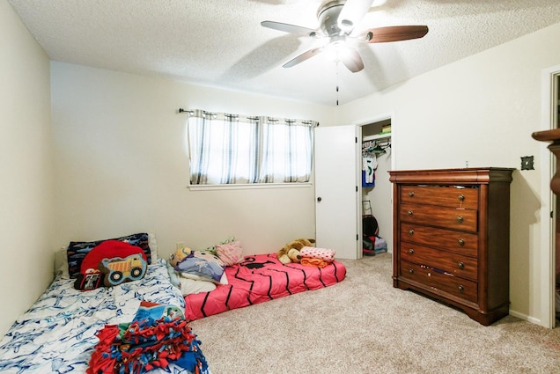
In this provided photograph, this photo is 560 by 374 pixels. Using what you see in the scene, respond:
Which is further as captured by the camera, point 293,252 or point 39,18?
point 293,252

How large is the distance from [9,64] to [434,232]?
3624 millimetres

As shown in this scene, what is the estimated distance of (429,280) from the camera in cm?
251

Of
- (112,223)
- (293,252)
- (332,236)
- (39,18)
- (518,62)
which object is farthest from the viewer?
(332,236)

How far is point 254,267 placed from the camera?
3111 millimetres

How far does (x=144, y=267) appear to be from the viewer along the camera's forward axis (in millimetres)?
2371

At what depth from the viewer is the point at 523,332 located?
2.00 m

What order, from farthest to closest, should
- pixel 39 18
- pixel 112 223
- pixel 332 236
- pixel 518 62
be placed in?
pixel 332 236 > pixel 112 223 > pixel 518 62 > pixel 39 18

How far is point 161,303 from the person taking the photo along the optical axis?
1.87 m

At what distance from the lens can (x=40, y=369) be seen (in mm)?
1181

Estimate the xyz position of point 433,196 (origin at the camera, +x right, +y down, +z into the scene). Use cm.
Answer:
(150, 9, 245)

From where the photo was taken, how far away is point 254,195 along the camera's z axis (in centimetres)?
361

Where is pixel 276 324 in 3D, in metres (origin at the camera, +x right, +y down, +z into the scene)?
(-0.03, 1.18, 2.16)

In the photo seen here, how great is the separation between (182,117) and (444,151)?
3.10 meters

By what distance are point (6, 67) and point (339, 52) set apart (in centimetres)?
226

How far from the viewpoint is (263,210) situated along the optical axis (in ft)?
12.1

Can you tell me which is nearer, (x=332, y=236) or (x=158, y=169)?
(x=158, y=169)

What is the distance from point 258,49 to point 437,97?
204cm

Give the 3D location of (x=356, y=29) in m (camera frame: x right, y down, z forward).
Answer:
(0.61, -1.26, 2.01)

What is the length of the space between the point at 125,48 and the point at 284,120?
2.12 meters

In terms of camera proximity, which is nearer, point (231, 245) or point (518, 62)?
point (518, 62)

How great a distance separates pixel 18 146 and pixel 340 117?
388cm

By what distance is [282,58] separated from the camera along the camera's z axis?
2.53m
